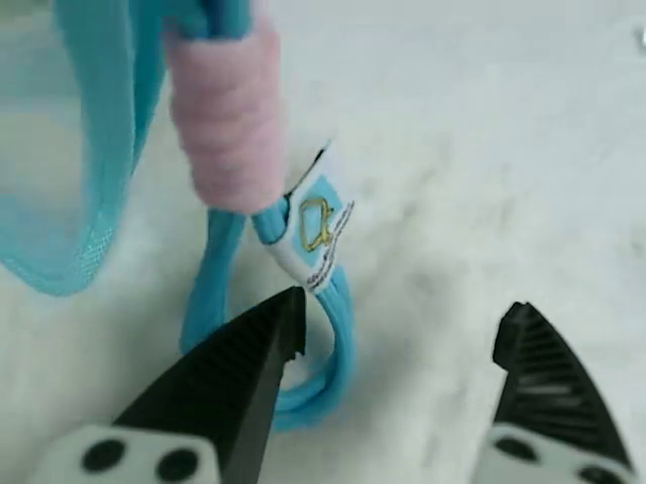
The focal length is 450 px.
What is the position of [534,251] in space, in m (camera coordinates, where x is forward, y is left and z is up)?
(0.160, -0.071, -0.003)

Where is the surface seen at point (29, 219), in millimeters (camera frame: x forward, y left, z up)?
(162, 107, 8)

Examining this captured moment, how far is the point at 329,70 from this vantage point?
0.185 meters

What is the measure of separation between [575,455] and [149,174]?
155mm

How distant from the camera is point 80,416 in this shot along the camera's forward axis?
0.462 feet

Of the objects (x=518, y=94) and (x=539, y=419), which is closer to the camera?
(x=539, y=419)

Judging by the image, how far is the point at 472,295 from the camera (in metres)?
0.154

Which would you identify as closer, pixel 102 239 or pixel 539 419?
pixel 539 419

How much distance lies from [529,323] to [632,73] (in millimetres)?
137

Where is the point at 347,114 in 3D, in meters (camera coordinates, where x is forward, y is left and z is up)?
(0.178, -0.006, 0.050)

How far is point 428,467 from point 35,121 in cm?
18.5

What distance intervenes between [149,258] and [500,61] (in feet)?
0.516

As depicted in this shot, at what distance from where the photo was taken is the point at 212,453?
3.03 inches

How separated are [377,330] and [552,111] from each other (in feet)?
0.366

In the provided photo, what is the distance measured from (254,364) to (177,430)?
0.023 metres

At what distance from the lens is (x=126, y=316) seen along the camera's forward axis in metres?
0.152

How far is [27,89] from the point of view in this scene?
17.9cm

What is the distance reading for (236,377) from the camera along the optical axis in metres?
0.099

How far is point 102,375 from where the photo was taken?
145mm

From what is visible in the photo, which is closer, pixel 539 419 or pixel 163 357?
pixel 539 419

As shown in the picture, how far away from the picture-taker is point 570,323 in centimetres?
15.1
